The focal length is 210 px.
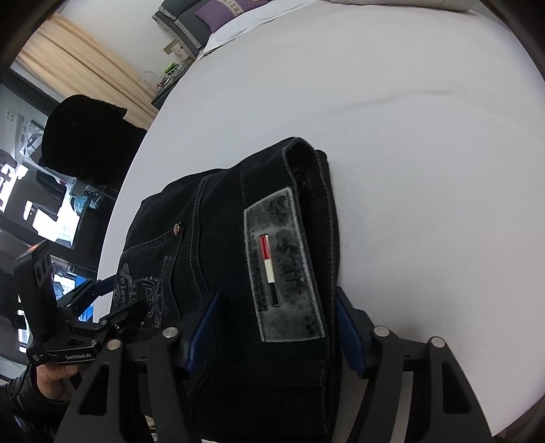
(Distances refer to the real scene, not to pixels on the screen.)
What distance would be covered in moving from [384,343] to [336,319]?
0.035m

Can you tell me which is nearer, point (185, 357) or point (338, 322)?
point (185, 357)

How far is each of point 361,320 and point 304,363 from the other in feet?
0.129

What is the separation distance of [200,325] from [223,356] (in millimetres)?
52

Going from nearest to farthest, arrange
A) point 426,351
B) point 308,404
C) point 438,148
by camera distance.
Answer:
point 426,351
point 308,404
point 438,148

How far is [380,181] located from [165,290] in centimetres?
19.6

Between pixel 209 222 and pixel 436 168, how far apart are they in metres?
0.174

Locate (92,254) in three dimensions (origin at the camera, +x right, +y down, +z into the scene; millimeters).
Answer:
(-1349, 143, 1135)

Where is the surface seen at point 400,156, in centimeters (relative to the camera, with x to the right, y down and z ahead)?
(9.7, -5.9, 12.9)

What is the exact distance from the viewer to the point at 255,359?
10.7 cm

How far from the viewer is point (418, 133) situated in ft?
0.418

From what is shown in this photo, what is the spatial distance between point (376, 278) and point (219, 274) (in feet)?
0.326

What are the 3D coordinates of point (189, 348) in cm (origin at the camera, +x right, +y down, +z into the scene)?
(-3.1, 4.3, 6.7)

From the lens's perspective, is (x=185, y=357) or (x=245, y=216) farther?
(x=245, y=216)

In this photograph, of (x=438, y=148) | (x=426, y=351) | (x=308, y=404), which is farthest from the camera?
(x=438, y=148)

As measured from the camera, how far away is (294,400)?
0.086m

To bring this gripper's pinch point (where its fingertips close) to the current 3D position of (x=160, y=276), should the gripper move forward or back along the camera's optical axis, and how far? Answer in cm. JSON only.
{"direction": "forward", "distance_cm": 4.3}

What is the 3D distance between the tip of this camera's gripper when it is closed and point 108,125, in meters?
1.580

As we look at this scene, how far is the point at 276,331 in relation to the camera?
0.349 feet

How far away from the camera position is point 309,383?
87mm

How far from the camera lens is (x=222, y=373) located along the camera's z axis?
113 mm

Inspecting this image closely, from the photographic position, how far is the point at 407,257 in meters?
0.105

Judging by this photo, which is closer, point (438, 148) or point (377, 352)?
point (377, 352)

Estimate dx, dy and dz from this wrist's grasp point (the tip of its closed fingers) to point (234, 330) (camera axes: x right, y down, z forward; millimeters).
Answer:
(-25, 22, -10)

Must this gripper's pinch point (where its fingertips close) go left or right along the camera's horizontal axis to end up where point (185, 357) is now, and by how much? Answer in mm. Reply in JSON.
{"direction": "left", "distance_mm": 33}

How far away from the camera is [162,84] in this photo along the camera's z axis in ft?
4.625

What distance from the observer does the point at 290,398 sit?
0.088 metres
